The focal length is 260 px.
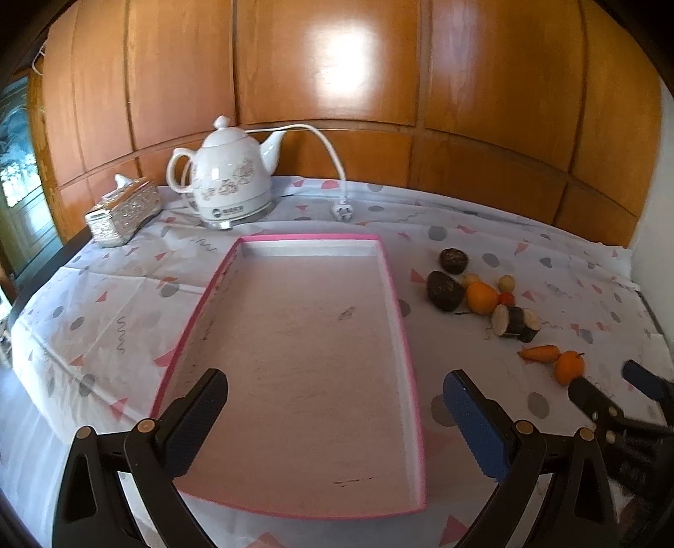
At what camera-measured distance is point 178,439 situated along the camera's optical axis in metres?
0.060

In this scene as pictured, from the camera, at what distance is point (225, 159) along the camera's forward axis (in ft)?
1.150

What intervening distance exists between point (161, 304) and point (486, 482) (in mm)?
380

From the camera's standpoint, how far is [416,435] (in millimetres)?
141

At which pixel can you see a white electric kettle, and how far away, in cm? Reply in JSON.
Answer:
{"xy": [230, 186], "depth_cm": 37.0}

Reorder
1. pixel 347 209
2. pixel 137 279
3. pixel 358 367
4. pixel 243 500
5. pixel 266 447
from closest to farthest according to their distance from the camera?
pixel 243 500 → pixel 266 447 → pixel 358 367 → pixel 137 279 → pixel 347 209

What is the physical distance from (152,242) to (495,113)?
71.3cm

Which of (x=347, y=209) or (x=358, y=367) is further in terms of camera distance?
(x=347, y=209)

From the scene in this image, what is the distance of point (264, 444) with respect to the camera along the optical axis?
15.8 cm

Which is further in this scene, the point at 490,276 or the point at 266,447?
the point at 490,276

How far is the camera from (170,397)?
162 millimetres

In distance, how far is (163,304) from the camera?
0.271 metres

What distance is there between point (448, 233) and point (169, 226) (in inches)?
20.02

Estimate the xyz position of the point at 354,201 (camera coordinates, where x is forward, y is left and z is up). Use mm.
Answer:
(488, -40, 181)

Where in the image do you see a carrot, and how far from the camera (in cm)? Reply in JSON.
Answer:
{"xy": [541, 353], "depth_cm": 20.7}

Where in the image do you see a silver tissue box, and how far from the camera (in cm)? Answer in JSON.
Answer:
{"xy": [122, 211], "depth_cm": 38.5}

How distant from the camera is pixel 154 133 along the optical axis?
1.537ft

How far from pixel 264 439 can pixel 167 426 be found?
0.391 ft

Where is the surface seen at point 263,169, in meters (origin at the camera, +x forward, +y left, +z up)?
(0.399, 0.122, 0.214)

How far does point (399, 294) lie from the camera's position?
0.284 m

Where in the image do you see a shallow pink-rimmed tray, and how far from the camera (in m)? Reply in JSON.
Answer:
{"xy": [392, 304], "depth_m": 0.234}
